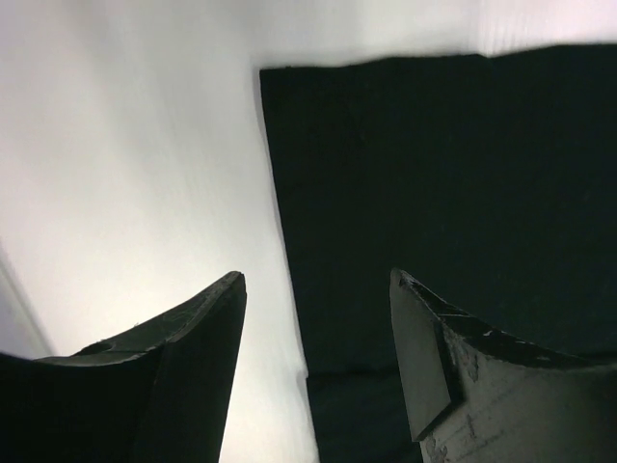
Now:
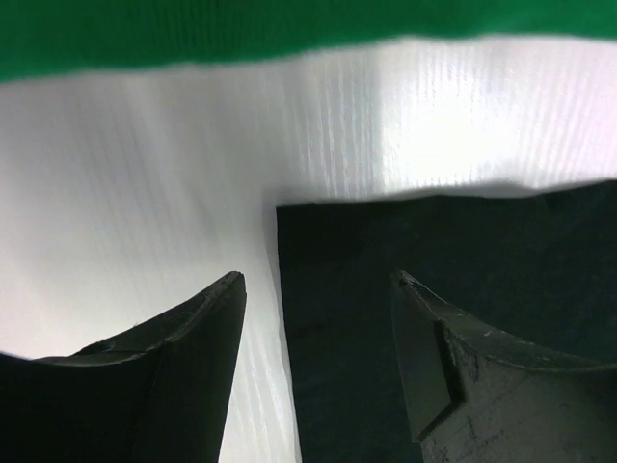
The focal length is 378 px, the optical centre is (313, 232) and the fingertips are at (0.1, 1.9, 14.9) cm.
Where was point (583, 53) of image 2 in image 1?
out of view
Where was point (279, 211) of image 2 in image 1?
[262, 76]
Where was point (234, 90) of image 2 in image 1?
out of view
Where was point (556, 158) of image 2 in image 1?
[505, 24]
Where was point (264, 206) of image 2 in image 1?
[251, 71]
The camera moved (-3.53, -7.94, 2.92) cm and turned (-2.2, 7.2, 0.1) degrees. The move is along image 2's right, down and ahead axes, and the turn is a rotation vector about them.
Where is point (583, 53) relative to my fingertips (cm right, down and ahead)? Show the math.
Same point in image 1: out of view, so can't triangulate
Depth ≈ 14.5 cm
Right of the camera ≈ 10.5 cm
Down from the camera ≈ -7.0 cm
Offset = (right, down, depth) − fingertips = (10.5, -7.0, 14.5) − (0.1, 1.9, 14.9) = (10.4, -8.9, -0.4) cm
Between the fingers? no
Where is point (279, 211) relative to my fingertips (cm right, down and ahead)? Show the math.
Same point in image 1: (262, 76)
Lens distortion: small
Without the rotation = (262, 76) rotated by (2.2, -7.2, -0.1) degrees = (211, 55)
Disparity in y = 55 − 211 = -156 px
Pixels from centre = 55 − 232 = -177 px
Depth = (focal length × move down − pixels from centre × move ahead) ÷ disparity = (378 × (-7.94) − (-177) × 2.92) ÷ (-156) = (-3001.32 − (-516.84)) ÷ (-156) = -2484.48 ÷ (-156) = 15.9 cm
Right of the camera = (x − centre x) × depth ÷ focal length = (279 − 313) × 15.9 ÷ 378 = -1.4 cm
Down from the camera = (y − centre y) × depth ÷ focal length = (211 − 232) × 15.9 ÷ 378 = -0.9 cm
Offset = (right, down, depth) − fingertips = (-1.4, -0.9, 15.9) − (0.1, 1.9, 14.9) = (-1.5, -2.8, 1.0) cm
Between the fingers? no
